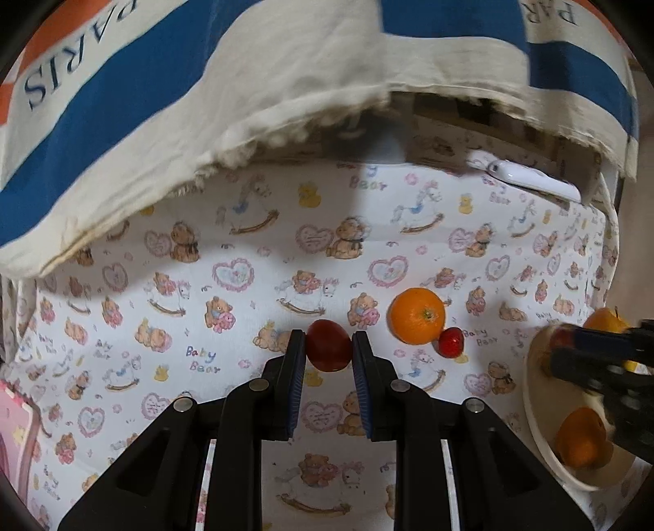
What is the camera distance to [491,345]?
0.203 m

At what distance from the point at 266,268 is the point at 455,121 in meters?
0.319

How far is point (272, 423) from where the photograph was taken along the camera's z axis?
2.50 inches

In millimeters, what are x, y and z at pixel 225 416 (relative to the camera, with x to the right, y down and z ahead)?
(-29, 41, 59)

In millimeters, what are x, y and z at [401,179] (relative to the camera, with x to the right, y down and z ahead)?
(57, -70, 173)

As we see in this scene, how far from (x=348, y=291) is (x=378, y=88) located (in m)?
0.174

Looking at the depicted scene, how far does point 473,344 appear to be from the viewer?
0.679 feet

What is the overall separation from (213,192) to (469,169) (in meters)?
0.220

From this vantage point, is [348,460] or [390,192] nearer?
[348,460]

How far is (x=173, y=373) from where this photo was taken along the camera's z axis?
0.173 meters

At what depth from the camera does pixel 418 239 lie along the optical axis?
7.87 inches

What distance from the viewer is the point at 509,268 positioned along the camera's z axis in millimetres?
229

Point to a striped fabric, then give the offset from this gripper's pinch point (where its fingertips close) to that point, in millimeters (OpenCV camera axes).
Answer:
(163, 102), offset (-80, -119, -48)

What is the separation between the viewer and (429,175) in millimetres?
174

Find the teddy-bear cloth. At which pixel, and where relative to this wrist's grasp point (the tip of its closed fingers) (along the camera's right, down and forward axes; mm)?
[245,286], offset (-68, -24, 75)

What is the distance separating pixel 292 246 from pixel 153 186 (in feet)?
0.369

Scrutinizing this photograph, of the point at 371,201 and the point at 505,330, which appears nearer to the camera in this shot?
the point at 371,201

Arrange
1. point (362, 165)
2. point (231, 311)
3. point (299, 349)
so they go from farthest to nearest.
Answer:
point (231, 311) > point (362, 165) > point (299, 349)

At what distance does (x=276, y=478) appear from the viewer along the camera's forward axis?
11.3 cm
